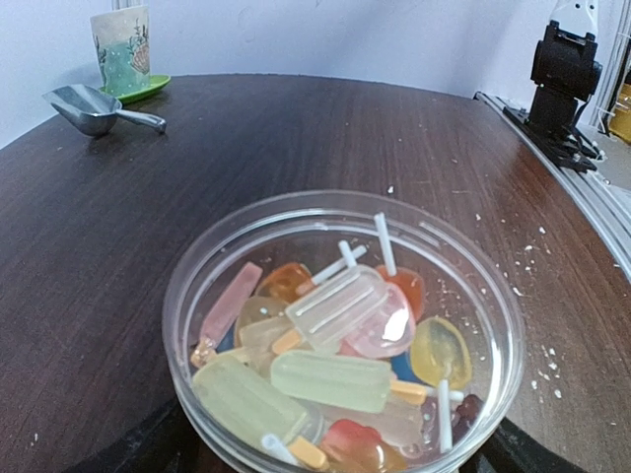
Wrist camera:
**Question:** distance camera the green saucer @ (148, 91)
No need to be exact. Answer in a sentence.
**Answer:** The green saucer @ (148, 91) sits about 0.40 m away.

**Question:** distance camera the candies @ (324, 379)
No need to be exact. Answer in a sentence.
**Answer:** The candies @ (324, 379) sit about 0.07 m away.

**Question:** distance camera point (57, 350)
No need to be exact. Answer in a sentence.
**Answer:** Point (57, 350) sits about 0.11 m away.

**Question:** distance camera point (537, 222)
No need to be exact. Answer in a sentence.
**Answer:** Point (537, 222) sits about 0.21 m away.

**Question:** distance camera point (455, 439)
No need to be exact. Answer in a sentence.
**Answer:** Point (455, 439) sits about 0.06 m away.

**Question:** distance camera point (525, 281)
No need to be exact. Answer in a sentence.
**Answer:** Point (525, 281) sits about 0.17 m away.

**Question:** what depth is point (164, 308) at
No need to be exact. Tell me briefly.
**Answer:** Estimated at 0.14 m.

